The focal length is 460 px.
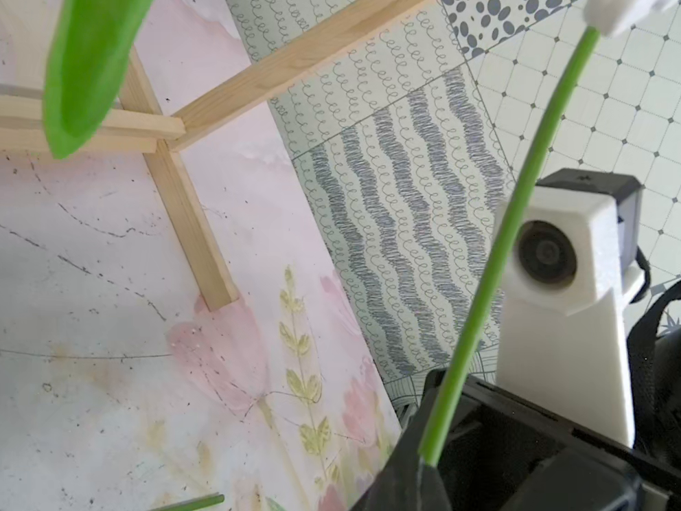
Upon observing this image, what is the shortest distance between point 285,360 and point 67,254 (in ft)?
0.702

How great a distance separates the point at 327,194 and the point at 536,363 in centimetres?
57.0

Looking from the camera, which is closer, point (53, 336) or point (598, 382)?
point (598, 382)

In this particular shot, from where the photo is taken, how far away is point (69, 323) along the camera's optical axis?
0.986 ft

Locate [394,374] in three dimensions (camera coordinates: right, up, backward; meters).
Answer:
(0.087, -0.171, -0.717)

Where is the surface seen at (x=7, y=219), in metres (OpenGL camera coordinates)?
(-0.185, 0.020, -0.291)

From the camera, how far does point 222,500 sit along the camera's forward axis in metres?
0.342

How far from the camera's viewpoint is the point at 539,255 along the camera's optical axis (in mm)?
134

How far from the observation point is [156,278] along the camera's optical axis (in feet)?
1.206

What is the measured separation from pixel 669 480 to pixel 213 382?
12.39 inches

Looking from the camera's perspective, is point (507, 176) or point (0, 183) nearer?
point (0, 183)

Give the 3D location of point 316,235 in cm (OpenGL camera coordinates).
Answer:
(-2.8, 2.6, -61.9)

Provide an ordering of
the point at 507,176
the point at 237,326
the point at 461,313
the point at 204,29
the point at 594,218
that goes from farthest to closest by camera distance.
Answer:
1. the point at 461,313
2. the point at 507,176
3. the point at 204,29
4. the point at 237,326
5. the point at 594,218

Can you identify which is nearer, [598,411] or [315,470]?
[598,411]

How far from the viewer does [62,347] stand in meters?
0.292

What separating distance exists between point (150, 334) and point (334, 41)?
232 millimetres

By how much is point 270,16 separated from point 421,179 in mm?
323

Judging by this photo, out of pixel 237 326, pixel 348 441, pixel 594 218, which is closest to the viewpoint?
pixel 594 218

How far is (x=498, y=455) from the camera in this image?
153 mm

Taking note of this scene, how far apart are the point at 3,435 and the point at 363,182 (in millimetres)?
508

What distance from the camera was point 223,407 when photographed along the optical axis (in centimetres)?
37.8

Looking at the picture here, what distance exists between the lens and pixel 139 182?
386 mm

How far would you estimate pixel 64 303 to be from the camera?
302 mm
